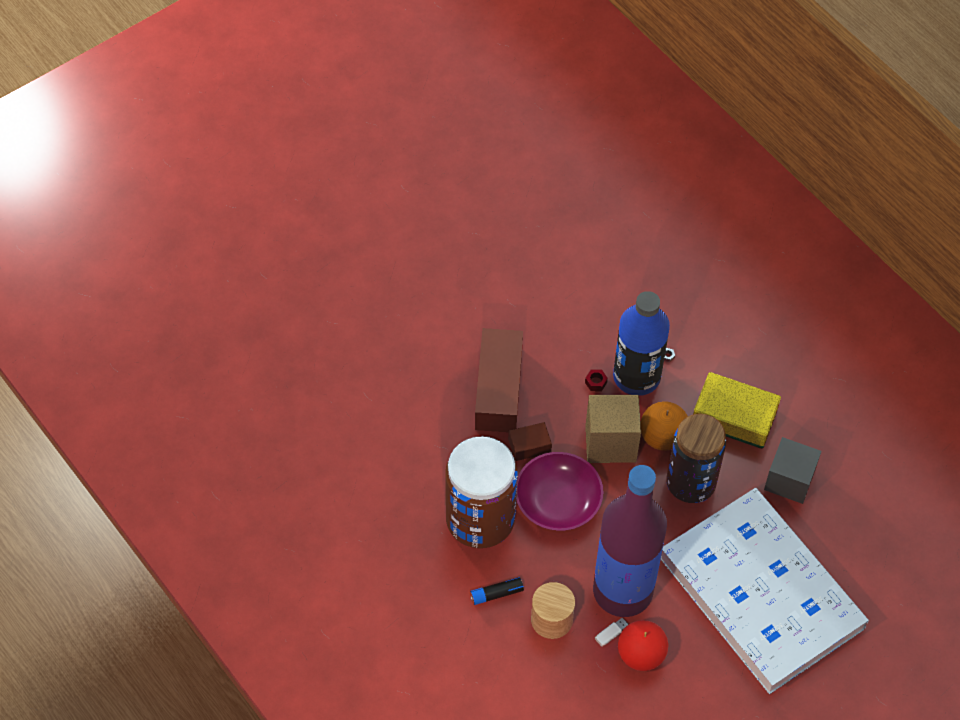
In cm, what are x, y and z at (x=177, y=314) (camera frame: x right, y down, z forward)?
(-40.9, -6.2, 270.2)

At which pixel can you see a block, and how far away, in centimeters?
(792,470), 252.8 centimeters

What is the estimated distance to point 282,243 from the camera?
2764mm

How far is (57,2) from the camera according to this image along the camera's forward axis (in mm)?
3909

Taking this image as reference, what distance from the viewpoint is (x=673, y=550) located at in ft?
8.188

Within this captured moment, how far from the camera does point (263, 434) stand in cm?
260.8

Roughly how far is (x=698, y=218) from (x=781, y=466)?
431mm

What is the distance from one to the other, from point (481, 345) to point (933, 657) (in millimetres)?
697

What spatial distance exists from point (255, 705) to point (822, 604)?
0.704 m

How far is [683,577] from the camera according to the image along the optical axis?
2.486m

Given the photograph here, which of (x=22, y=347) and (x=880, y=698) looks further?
(x=22, y=347)

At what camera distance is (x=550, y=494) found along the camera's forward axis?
256.2 centimetres

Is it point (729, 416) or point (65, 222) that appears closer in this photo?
point (729, 416)

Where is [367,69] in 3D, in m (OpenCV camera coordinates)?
(-0.165, -0.426, 2.925)

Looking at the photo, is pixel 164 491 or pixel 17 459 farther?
pixel 17 459

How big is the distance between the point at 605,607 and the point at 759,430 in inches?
12.36

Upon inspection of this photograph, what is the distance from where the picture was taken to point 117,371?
104.53 inches

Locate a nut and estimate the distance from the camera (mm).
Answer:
(596, 374), 2651 mm

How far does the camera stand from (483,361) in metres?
2.614
